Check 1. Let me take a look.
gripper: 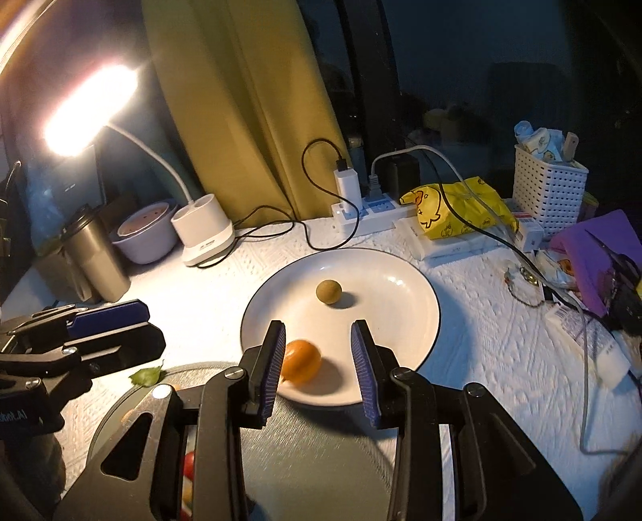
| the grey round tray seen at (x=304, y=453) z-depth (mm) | 138 |
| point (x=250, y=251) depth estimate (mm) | 373 |
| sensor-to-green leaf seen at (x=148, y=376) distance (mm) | 206 |
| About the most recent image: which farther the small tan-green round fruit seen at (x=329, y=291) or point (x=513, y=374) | small tan-green round fruit seen at (x=329, y=291) |
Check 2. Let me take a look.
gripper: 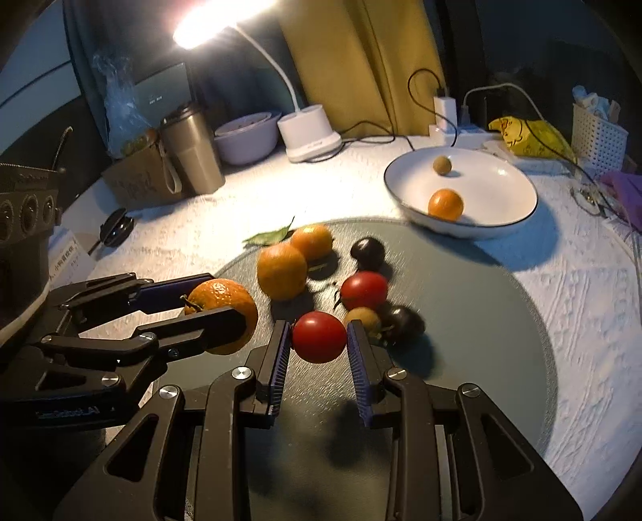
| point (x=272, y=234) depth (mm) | 269 |
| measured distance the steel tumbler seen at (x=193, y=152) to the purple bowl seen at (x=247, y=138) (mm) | 103 |
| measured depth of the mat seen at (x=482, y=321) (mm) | 141 |
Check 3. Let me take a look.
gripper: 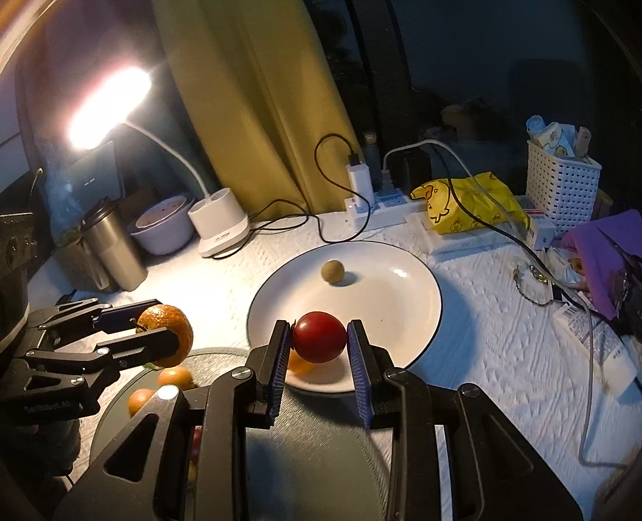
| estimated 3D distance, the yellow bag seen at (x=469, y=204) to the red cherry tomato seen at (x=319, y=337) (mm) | 230 |
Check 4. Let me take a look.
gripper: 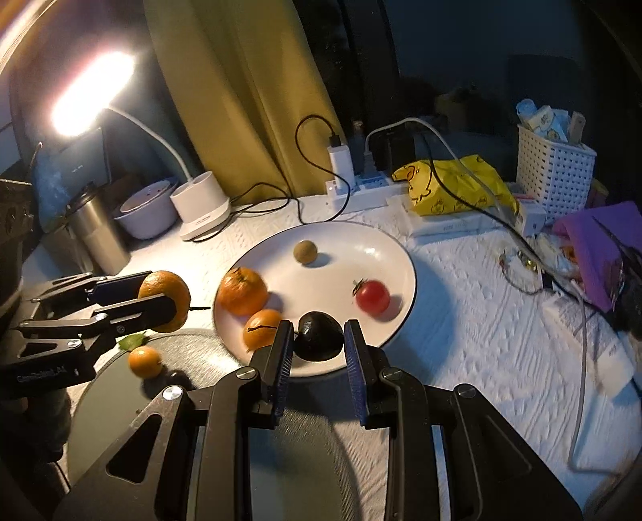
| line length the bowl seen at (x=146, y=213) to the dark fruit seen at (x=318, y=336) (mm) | 408 |
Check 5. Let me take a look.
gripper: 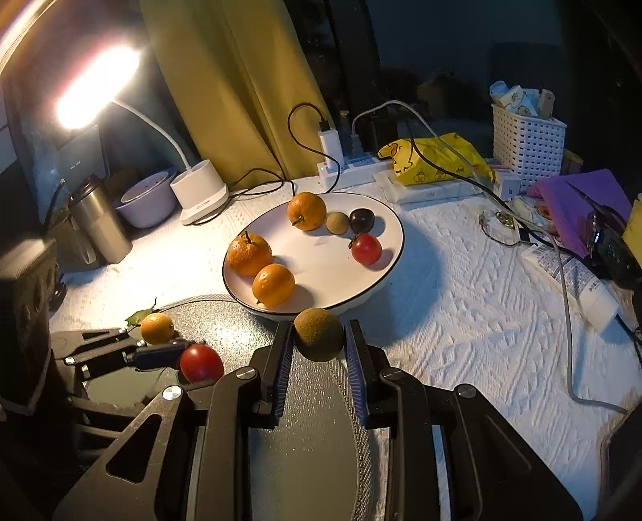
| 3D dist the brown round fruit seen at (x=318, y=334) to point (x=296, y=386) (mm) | 70 |
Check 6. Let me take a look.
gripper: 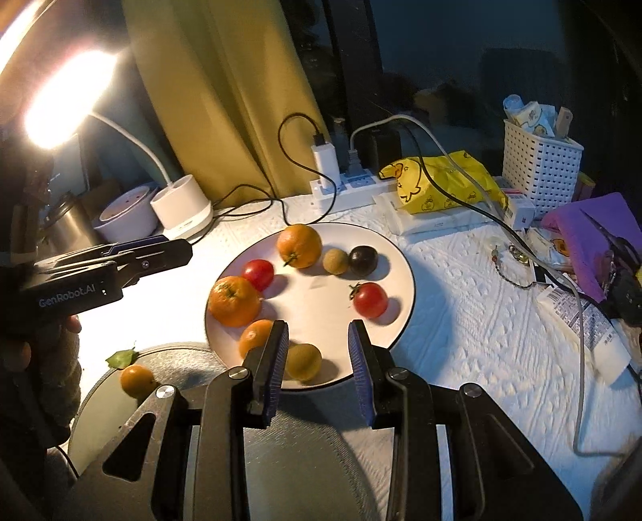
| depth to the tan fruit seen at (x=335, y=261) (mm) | 221 |
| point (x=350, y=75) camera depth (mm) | 298 |
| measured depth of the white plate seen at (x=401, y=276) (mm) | 194 |
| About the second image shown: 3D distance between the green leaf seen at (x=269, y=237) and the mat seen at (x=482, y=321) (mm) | 218 |
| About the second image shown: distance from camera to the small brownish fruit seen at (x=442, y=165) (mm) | 262 |
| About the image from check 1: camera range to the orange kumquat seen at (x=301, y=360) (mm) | 171 |
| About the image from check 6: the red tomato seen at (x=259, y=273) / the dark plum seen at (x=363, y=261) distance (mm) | 96 |
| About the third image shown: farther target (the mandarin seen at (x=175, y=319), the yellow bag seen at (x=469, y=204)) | yellow bag |
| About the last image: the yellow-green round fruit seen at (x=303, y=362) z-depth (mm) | 147 |
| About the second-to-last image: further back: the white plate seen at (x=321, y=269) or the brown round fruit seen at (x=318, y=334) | white plate |
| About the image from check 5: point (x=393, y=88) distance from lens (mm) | 352 |
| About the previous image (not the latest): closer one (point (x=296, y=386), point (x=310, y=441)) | point (x=310, y=441) |
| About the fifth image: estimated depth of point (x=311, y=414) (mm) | 138 |
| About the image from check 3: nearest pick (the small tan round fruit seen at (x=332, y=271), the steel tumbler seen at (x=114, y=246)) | small tan round fruit |
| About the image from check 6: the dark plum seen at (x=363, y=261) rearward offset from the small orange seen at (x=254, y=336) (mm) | 51 |
